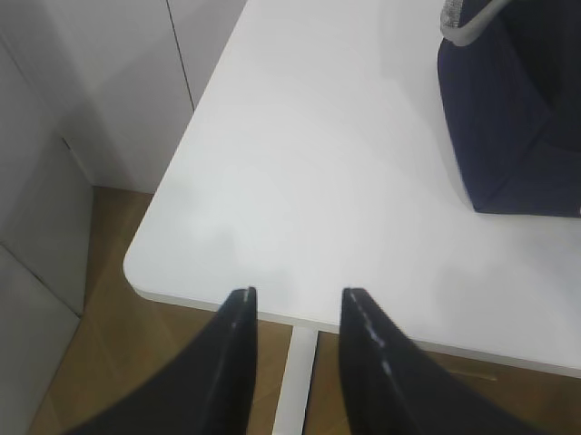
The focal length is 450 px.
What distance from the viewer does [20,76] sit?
2.989 ft

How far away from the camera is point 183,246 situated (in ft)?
1.147

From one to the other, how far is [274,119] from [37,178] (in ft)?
2.417

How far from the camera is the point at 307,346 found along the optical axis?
3.059 ft

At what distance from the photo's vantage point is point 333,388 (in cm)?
90.6

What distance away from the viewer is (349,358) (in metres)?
0.104

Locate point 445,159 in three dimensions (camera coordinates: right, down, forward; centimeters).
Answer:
(14.0, -3.9, 40.6)

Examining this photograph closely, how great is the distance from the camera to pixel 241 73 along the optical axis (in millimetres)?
484

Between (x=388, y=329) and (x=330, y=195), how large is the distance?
290 mm

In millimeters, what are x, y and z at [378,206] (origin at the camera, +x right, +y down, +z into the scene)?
(74, 3, 374)

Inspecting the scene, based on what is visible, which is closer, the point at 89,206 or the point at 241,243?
the point at 241,243

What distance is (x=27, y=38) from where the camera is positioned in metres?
0.843

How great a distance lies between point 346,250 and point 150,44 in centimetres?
65.7

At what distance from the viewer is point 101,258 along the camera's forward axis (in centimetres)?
119.3

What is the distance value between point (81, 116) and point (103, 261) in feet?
1.285

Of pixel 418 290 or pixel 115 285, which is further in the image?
pixel 115 285

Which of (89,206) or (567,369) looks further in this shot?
(89,206)

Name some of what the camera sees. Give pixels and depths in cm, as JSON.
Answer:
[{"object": "bag", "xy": [514, 118], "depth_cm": 31.4}]
